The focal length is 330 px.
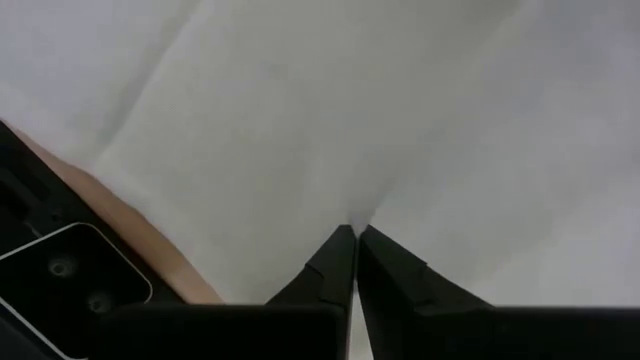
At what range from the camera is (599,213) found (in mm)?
143

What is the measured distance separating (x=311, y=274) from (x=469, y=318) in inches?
1.39

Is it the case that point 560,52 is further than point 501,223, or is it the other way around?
point 501,223

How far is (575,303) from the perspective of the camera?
154mm

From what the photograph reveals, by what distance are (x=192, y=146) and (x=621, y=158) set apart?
0.590ft

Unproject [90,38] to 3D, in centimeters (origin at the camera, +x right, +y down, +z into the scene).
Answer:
(-9.1, -5.6, 12.6)

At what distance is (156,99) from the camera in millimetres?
131

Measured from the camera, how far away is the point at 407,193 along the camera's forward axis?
13.8cm

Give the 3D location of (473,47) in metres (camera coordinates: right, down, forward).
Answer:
(0.058, -0.052, 0.124)

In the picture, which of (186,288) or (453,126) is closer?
(453,126)

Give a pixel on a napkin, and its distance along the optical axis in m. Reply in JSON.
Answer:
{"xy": [299, 110], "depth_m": 0.129}

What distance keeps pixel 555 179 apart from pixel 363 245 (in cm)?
10.4

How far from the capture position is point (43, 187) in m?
0.136

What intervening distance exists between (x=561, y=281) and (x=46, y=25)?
24.7 cm

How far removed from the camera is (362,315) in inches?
5.84

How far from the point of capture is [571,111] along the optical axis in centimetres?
13.0

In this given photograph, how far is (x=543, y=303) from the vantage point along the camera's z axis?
154 millimetres
